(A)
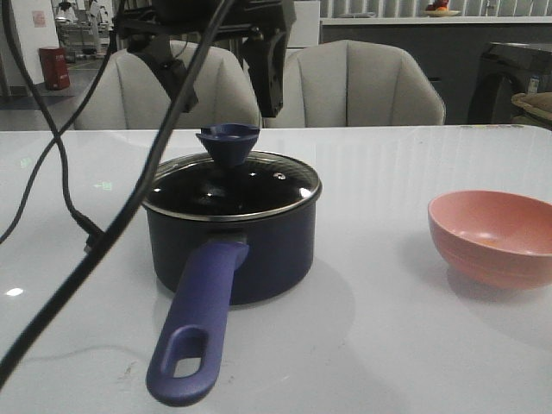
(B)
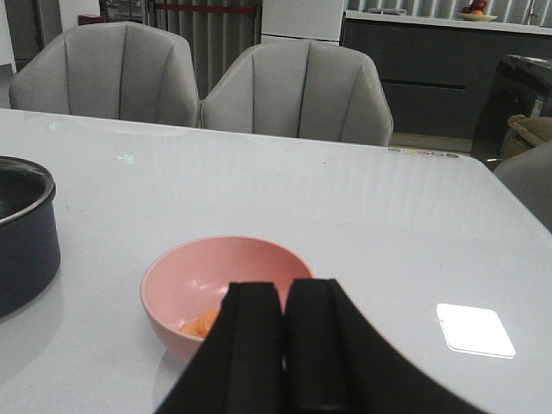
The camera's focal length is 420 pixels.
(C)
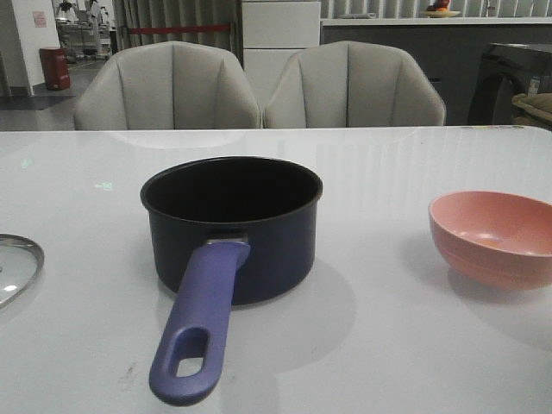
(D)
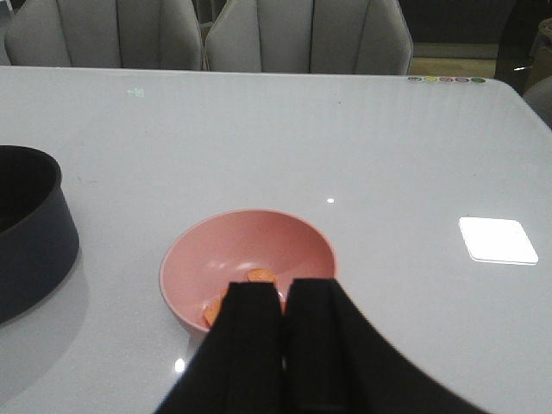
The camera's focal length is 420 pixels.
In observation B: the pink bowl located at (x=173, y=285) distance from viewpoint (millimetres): 366
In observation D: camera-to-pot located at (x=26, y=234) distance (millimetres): 335
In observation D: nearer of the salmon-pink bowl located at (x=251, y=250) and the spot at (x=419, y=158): salmon-pink bowl located at (x=251, y=250)
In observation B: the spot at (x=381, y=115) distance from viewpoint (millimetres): 991
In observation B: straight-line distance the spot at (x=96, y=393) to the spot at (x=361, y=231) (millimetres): 349
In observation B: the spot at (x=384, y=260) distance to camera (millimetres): 488
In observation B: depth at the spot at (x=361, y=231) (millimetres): 543
